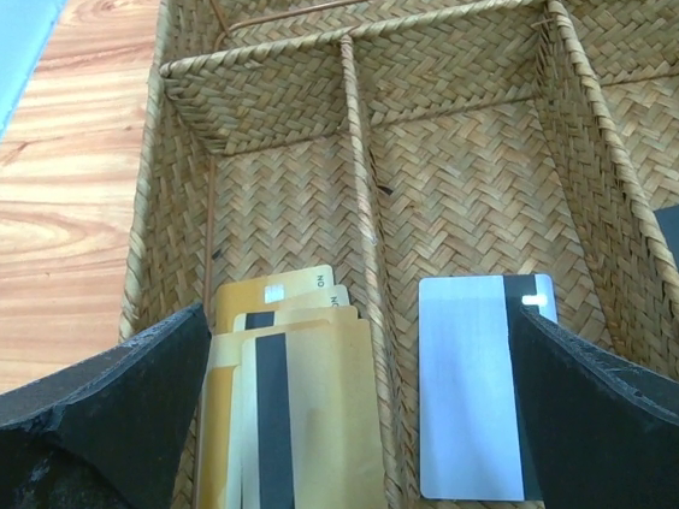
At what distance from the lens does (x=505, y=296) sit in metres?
0.207

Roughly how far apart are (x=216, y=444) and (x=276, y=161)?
13.8 cm

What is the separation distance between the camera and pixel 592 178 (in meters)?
0.190

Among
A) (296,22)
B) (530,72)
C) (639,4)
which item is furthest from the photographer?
(296,22)

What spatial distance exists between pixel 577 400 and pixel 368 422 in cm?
10.0

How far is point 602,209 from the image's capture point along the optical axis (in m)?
0.185

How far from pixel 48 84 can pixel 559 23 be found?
0.309 meters

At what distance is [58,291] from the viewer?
261 millimetres

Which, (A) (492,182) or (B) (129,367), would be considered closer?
(B) (129,367)

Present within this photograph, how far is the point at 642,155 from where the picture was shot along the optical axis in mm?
227

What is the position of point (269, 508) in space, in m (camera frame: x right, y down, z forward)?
(-0.025, 0.090, 0.184)

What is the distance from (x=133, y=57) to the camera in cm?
33.8

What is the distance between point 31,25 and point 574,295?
0.402 m

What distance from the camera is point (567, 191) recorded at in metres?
0.220

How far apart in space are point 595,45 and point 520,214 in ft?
0.276

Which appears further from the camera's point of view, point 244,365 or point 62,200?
point 62,200

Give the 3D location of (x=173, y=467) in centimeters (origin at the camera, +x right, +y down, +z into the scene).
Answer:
(-3.9, 5.0, 12.4)

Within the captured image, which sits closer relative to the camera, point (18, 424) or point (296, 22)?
point (18, 424)

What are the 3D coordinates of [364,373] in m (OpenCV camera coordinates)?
(0.010, 0.045, 0.198)

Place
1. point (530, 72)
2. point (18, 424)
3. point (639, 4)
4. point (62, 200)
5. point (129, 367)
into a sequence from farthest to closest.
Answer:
point (62, 200) → point (530, 72) → point (639, 4) → point (129, 367) → point (18, 424)

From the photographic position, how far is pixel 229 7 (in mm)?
312

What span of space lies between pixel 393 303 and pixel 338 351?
0.104 ft

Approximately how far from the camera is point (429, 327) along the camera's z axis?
0.683 feet
